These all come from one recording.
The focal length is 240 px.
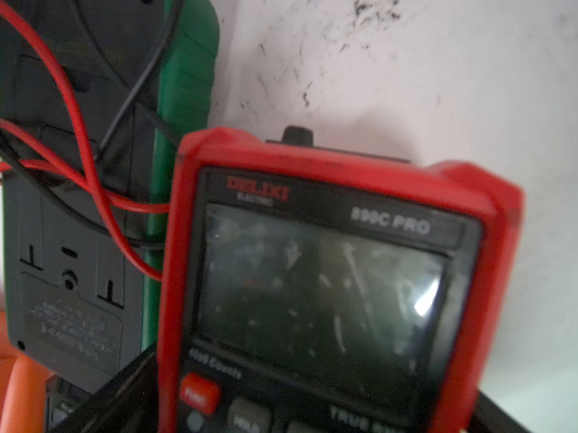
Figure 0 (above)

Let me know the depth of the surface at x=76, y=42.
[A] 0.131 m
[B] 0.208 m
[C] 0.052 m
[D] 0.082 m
D
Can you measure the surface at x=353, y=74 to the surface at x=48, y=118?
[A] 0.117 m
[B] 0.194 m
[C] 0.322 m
A
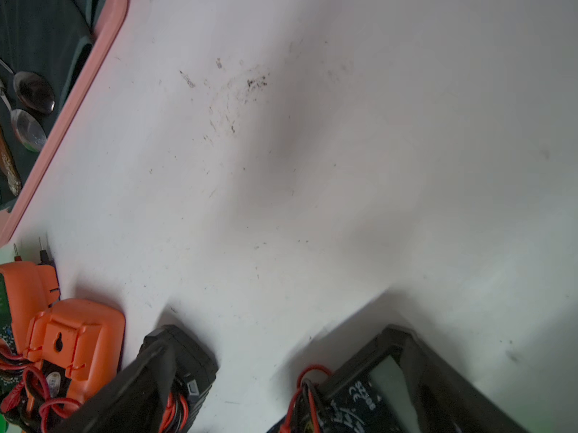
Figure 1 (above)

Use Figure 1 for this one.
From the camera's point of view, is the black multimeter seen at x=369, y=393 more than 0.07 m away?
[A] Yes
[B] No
A
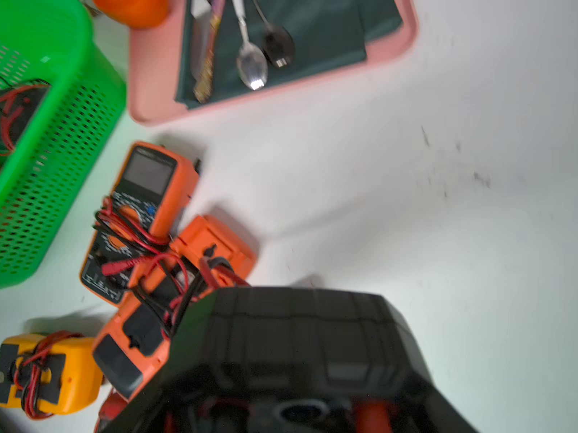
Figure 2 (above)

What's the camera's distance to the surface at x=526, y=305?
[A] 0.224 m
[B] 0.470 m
A
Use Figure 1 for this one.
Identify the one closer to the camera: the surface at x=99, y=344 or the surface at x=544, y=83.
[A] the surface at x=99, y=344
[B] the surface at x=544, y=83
B
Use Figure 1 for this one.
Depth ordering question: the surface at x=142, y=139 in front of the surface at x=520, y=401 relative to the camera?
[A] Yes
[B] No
B
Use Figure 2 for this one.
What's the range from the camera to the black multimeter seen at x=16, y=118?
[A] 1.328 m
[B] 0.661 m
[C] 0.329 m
C
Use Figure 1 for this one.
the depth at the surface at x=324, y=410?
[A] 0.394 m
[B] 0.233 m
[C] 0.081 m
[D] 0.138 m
D
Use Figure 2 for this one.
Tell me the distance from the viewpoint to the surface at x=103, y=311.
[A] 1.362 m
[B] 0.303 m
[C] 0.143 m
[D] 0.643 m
B
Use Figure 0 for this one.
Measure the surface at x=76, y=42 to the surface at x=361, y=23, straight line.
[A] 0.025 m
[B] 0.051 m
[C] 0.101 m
C
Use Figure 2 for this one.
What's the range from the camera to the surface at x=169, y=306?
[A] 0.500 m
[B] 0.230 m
B
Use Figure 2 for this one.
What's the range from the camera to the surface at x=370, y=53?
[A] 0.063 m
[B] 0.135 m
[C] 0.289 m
C
